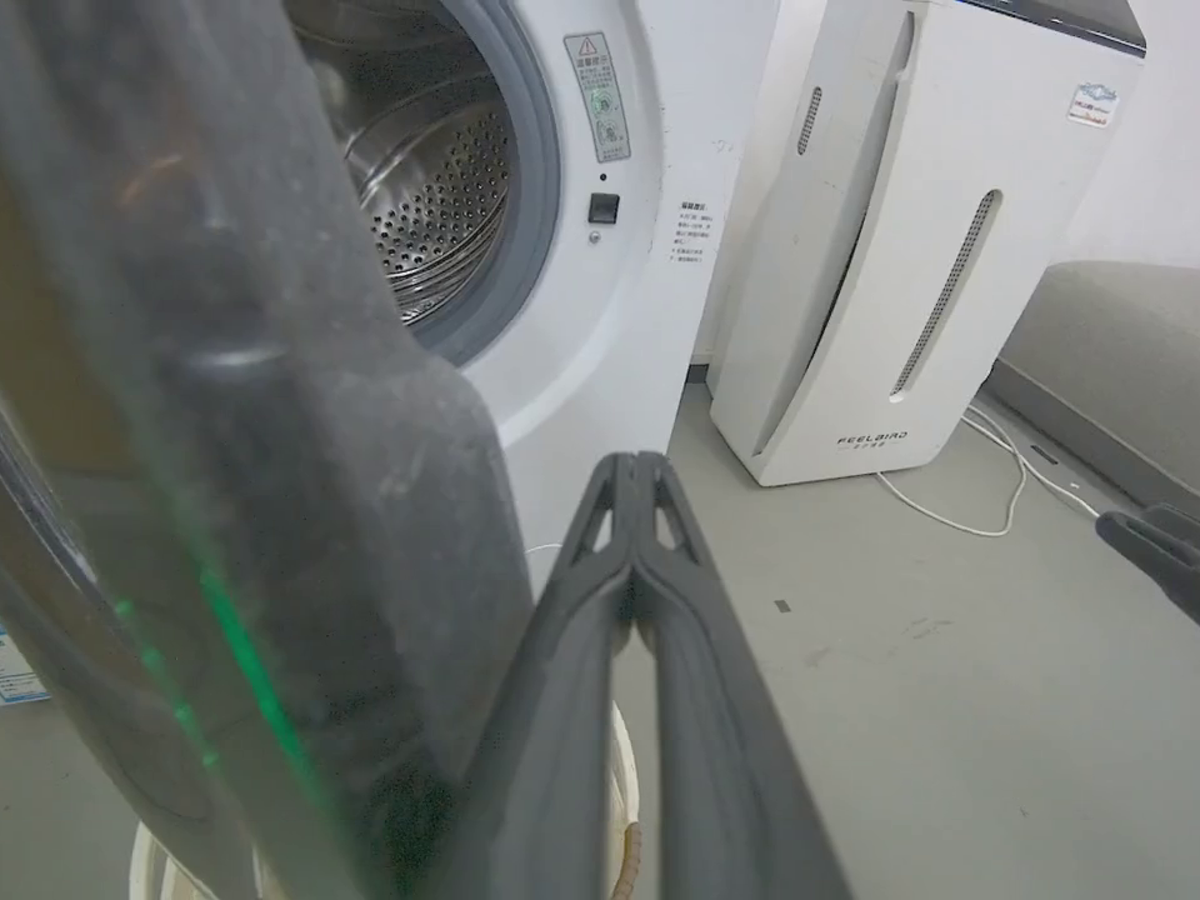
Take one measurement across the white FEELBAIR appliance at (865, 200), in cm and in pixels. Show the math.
Physical size ≈ 45.0 cm
Edge pixels: (766, 147), (1032, 290)
Size in pixels = √((1032 - 766)² + (290 - 147)²) = 302 px
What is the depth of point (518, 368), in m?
0.508
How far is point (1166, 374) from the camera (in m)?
1.037
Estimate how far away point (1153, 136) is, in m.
1.175
